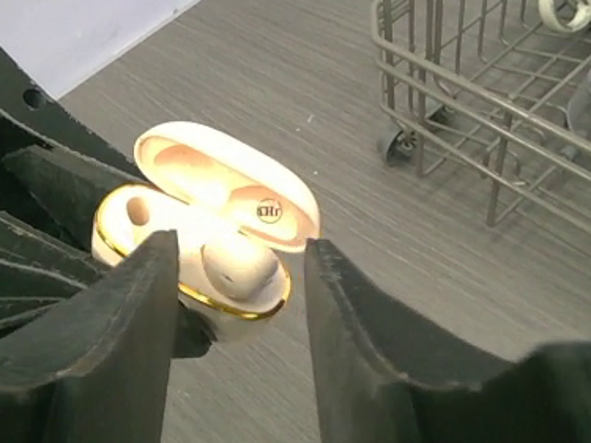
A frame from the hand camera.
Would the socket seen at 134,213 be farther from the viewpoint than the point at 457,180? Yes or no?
no
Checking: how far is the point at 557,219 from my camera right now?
18.5 inches
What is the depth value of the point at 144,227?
6.2 inches
